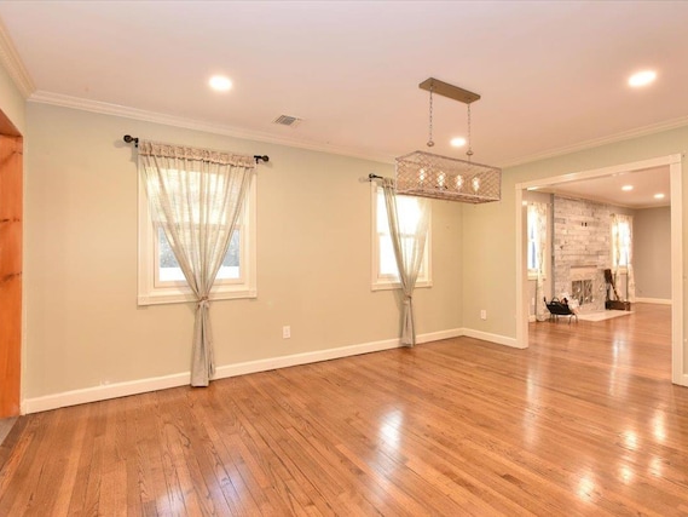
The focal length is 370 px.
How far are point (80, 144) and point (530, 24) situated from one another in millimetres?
3594

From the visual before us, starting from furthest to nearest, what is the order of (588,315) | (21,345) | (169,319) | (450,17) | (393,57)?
(588,315) → (169,319) → (21,345) → (393,57) → (450,17)

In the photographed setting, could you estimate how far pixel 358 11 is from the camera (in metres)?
2.06

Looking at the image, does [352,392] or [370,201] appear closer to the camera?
[352,392]

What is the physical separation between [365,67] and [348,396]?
2749 mm

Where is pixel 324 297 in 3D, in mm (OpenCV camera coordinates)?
(-236, 478, 4569)

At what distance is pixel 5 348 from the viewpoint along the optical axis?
2.92 m

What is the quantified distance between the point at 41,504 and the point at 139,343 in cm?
166

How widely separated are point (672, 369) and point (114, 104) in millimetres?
5935

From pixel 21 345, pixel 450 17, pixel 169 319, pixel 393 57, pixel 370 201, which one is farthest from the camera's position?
pixel 370 201

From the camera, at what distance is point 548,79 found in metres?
2.81

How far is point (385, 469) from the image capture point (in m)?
2.23

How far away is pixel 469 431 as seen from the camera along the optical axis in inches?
107

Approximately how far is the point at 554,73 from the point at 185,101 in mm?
2984

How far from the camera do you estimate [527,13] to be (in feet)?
6.78

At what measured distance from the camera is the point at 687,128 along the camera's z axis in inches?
143

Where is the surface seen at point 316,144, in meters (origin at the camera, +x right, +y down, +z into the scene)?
(-0.33, -1.35, 4.40)

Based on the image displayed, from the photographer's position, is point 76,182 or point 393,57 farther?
point 76,182

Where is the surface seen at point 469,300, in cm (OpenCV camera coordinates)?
(199, 67, 584)

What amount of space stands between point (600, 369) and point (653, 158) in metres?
2.37

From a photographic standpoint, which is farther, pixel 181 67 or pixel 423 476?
pixel 181 67

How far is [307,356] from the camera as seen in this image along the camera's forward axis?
4.43 meters

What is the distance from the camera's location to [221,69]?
271 centimetres
